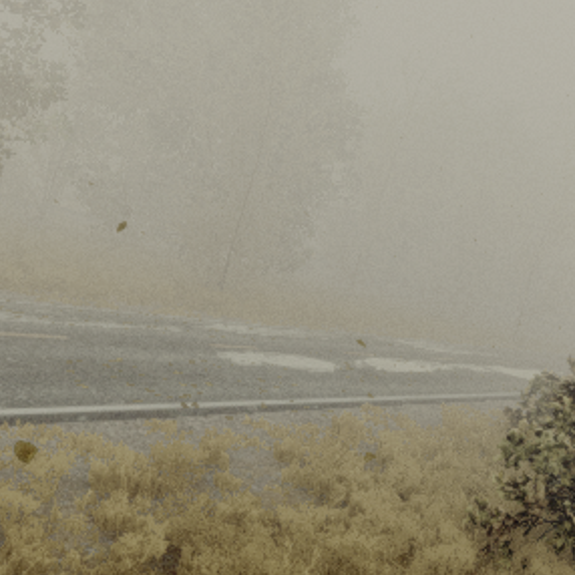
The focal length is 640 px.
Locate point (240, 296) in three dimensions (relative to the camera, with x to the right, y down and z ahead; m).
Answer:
(-1.80, 0.52, 27.83)

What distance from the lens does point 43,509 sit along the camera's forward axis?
23.2 ft

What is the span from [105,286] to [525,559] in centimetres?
1598

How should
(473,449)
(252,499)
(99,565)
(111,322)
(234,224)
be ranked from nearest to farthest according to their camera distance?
(99,565) → (252,499) → (473,449) → (111,322) → (234,224)

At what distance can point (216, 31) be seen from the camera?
3439cm

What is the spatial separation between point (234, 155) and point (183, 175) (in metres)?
11.9

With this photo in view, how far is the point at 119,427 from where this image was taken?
9.93m

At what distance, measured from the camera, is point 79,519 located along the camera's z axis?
6750mm

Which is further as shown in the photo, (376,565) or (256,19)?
(256,19)

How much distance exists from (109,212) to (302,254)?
32.1 feet

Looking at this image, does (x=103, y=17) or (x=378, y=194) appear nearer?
(x=103, y=17)

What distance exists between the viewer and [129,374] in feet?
39.8

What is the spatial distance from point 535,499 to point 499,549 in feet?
3.60

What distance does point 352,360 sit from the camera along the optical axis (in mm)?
18539

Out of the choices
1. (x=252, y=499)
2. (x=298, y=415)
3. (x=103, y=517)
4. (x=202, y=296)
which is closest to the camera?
(x=103, y=517)

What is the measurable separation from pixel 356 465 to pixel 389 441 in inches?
70.5

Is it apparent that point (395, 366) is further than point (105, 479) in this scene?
Yes

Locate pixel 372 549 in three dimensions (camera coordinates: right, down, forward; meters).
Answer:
(0.99, 3.07, 7.11)

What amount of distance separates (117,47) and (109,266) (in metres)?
10.3
